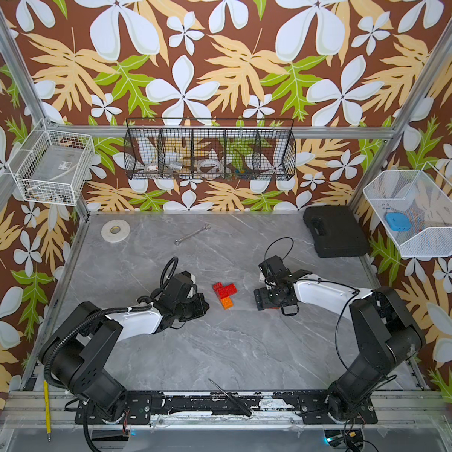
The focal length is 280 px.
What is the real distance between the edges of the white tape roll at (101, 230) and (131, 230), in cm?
12.7
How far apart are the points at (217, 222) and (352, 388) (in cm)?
77.2
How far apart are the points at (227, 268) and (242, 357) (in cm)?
32.6
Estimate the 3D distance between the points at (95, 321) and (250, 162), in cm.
76.8
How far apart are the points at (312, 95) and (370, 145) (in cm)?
32.5
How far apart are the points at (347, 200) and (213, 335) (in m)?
0.843
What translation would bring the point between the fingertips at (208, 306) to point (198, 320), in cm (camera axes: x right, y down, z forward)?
-3.3, 4.9, 0.9
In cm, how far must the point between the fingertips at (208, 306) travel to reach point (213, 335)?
9.2
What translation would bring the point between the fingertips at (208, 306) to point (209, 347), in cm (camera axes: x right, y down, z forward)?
0.1, 11.7, -4.5
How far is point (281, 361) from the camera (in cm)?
84.2
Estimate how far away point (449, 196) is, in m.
0.744
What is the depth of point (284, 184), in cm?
115.5
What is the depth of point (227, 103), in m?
0.887
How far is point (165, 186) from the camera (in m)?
1.165
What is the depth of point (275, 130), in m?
0.926
